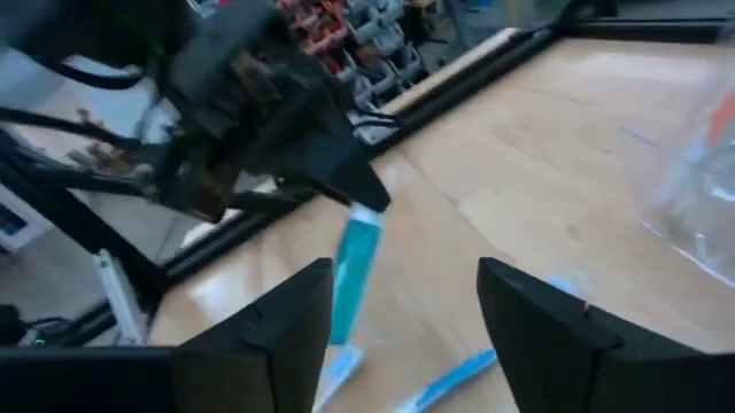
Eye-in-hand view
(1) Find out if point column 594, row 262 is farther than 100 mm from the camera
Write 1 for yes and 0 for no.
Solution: 1
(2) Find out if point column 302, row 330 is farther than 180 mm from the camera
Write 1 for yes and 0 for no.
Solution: 0
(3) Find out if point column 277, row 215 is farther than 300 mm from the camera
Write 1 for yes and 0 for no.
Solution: 1
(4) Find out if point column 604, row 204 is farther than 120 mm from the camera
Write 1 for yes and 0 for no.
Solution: 1
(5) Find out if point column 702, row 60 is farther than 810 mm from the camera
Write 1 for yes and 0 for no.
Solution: 0
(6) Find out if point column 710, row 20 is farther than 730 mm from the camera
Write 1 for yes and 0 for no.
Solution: 0
